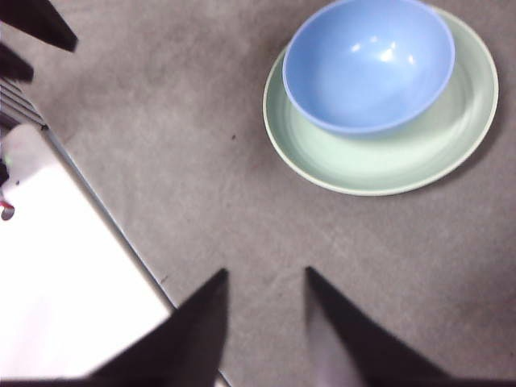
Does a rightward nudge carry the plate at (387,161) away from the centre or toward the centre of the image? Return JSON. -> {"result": "away from the centre"}
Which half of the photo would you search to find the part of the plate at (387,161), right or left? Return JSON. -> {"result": "right"}
